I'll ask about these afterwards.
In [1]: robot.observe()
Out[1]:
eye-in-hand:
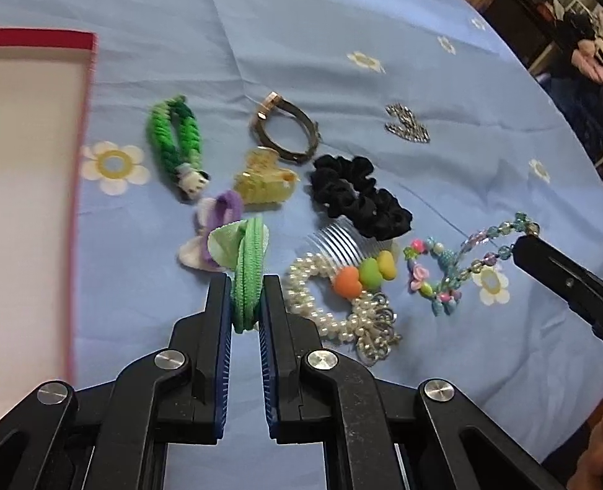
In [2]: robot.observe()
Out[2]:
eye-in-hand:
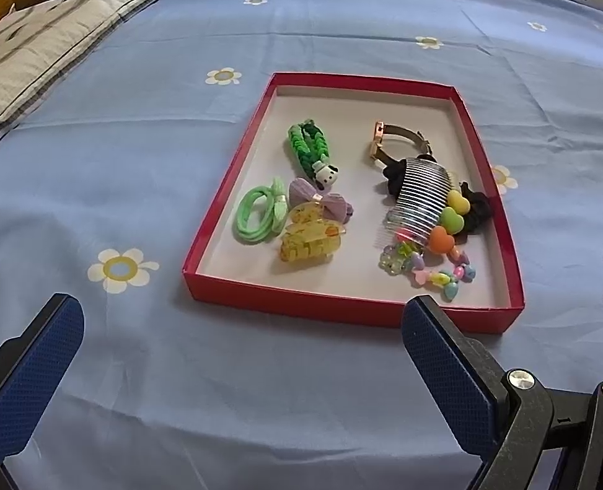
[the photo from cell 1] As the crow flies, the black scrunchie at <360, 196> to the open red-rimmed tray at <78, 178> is 18.6 cm.
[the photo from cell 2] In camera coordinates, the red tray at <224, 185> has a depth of 27.8 cm.
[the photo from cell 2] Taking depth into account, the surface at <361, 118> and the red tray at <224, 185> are 18.3 cm apart.
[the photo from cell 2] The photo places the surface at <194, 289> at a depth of 23.2 cm.
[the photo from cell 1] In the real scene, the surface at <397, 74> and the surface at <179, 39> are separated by 28.6 cm, point to point.
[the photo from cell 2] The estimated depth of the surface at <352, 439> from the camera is 18.4 cm.
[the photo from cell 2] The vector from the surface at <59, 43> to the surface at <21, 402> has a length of 64.8 cm.
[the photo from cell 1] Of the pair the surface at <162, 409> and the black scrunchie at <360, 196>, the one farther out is the black scrunchie at <360, 196>.
